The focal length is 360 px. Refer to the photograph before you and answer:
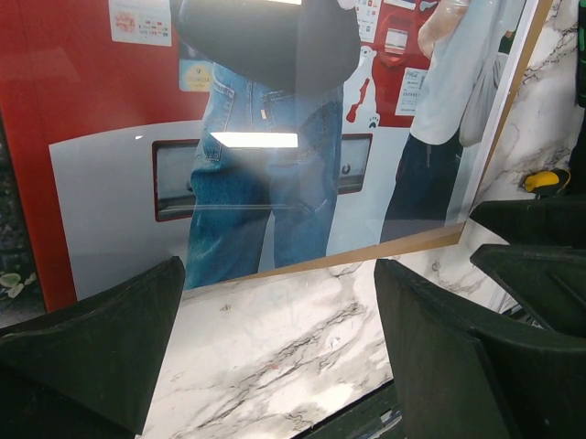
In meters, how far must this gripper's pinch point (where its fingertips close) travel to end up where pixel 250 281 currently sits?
0.039

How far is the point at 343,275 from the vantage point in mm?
228

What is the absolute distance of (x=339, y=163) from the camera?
7.10 inches

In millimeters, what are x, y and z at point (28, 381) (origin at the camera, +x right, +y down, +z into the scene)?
(-47, 28, 63)

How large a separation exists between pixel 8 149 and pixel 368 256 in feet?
0.612

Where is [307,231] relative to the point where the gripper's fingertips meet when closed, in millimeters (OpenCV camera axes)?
(12, -15, 39)

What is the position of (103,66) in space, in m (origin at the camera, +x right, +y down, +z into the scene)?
(-0.059, -0.049, 0.109)

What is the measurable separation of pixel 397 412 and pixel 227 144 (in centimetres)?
36.4

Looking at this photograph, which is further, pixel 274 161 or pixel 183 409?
pixel 183 409

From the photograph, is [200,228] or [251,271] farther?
[251,271]

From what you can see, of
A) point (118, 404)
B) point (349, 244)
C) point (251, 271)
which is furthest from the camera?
point (349, 244)

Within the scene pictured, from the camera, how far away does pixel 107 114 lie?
0.377ft

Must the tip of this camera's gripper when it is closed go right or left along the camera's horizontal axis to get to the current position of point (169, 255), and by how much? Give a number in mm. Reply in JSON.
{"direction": "left", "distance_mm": 46}

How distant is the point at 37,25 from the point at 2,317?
9.5 centimetres

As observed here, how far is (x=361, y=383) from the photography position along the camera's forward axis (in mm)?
305

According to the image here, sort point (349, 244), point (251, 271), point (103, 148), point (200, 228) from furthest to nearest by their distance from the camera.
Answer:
point (349, 244) → point (251, 271) → point (200, 228) → point (103, 148)

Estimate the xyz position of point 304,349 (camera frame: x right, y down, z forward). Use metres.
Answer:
(0.006, 0.084, 0.237)

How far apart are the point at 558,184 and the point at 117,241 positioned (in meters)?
0.378

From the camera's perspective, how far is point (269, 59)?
5.43 inches

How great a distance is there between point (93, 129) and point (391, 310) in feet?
0.383

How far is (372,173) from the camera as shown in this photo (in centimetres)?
19.7

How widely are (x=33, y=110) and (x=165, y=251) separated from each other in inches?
2.59

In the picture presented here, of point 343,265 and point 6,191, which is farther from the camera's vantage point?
point 343,265

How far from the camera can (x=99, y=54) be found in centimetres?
10.7

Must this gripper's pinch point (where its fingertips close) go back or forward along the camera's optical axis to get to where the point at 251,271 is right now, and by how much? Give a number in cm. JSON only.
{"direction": "forward", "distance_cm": 3.0}

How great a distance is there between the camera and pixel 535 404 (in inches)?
2.26

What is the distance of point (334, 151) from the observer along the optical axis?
175mm
